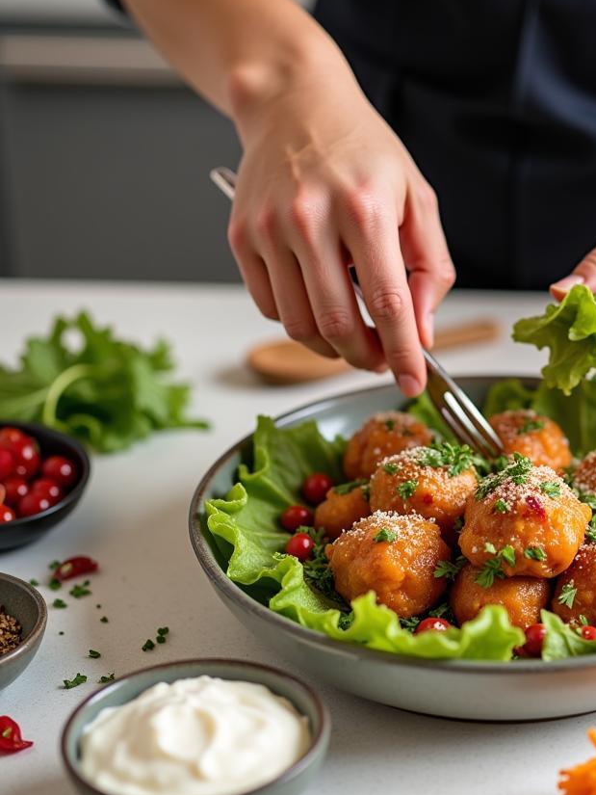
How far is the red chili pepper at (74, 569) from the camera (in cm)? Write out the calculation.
Edge pixels: (50, 576), (97, 563)
Actual size ≈ 2.2 cm
Apparent size = √((97 − 50)² + (576 − 563)²) = 49 px
Focal length ≈ 1700 px
Depth = focal length × actual size ÷ apparent size = 1700 × 2.2 ÷ 49 = 76.3 cm
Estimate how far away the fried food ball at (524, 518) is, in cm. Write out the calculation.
Edge pixels: (469, 500), (581, 546)
Actual size ≈ 4.7 cm
Apparent size = √((581 − 469)² + (546 − 500)²) = 121 px
Depth = focal length × actual size ÷ apparent size = 1700 × 4.7 ÷ 121 = 66.0 cm
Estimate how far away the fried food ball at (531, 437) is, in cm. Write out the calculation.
Edge pixels: (490, 421), (570, 451)
Actual size ≈ 3.9 cm
Apparent size = √((570 − 490)² + (451 − 421)²) = 85 px
Depth = focal length × actual size ÷ apparent size = 1700 × 3.9 ÷ 85 = 78.0 cm
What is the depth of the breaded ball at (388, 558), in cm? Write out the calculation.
Edge pixels: (326, 555), (450, 555)
Actual size ≈ 5.0 cm
Apparent size = 450 − 326 = 124 px
Depth = focal length × actual size ÷ apparent size = 1700 × 5.0 ÷ 124 = 68.5 cm
